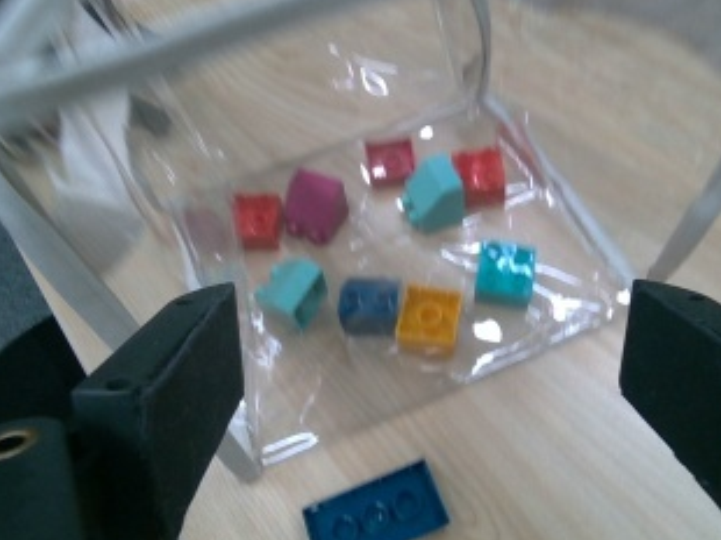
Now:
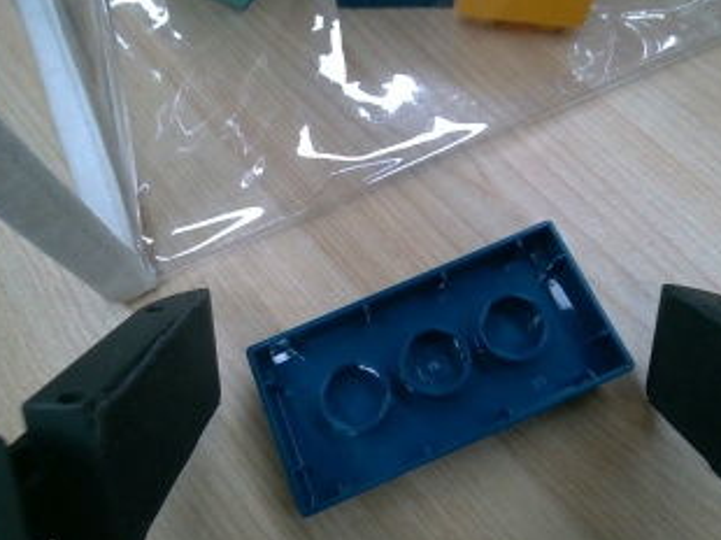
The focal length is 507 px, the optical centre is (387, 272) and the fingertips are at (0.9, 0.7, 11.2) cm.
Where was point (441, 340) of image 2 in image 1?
[378, 508]
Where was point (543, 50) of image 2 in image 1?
[439, 363]
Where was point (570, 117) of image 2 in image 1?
[447, 398]
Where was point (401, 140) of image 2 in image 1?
[369, 406]
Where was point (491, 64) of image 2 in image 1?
[413, 368]
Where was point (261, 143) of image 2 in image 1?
[307, 403]
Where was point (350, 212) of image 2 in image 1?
[346, 442]
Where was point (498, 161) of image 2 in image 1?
[412, 419]
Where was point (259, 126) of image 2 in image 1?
[305, 394]
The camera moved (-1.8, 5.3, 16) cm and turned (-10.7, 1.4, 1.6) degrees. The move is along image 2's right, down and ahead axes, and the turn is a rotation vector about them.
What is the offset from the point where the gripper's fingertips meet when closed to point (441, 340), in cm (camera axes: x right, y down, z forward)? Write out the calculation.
In image 1: (378, 508)
Lens distortion: small
Corrected for the turn = (378, 508) rotated by (10.7, -1.4, -1.6) degrees = (371, 401)
Shift in x = 371 − 441 = -70 px
Pixels from centre = 371 − 387 = -16 px
Depth = (focal length × move right − pixels from centre × move ahead) ÷ shift = (507 × (-1.8) − (-16) × 16) ÷ (-70) = (-912.6 − (-256)) ÷ (-70) = -656.6 ÷ (-70) = 9.4 cm
Right of the camera = (x − centre x) × depth ÷ focal length = (441 − 387) × 9.4 ÷ 507 = 1.0 cm
Down from the camera = (y − centre y) × depth ÷ focal length = (340 − 272) × 9.4 ÷ 507 = 1.3 cm
Offset = (right, down, depth) − fingertips = (1.0, 1.3, 9.4) − (0.9, 0.7, 11.2) = (0.1, 0.6, -1.8) cm
Between the fingers? yes
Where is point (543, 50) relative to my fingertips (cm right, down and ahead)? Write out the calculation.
In image 1: (439, 363)
Lens distortion: small
Corrected for the turn = (439, 363) rotated by (10.7, -1.4, -1.6) degrees = (427, 266)
Shift in y = 266 − 50 = 216 px
Pixels from centre = 266 − 272 = -6 px
Depth = (focal length × move down − pixels from centre × move ahead) ÷ shift = (507 × 5.3 − (-6) × 16) ÷ 216 = (2687.1 − (-96)) ÷ 216 = 2783.1 ÷ 216 = 12.9 cm
Right of the camera = (x − centre x) × depth ÷ focal length = (543 − 387) × 12.9 ÷ 507 = 4.0 cm
Down from the camera = (y − centre y) × depth ÷ focal length = (50 − 272) × 12.9 ÷ 507 = -5.6 cm
Offset = (right, down, depth) − fingertips = (4.0, -5.6, 12.9) − (0.9, 0.7, 11.2) = (3.1, -6.3, 1.7) cm
Between the fingers? no
